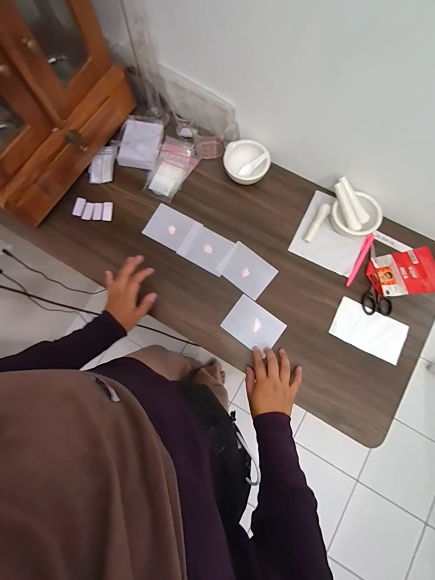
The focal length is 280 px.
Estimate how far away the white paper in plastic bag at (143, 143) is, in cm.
63.9
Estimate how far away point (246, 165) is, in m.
0.60
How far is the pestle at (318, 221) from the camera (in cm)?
60.0
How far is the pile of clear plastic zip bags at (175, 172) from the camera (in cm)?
63.7
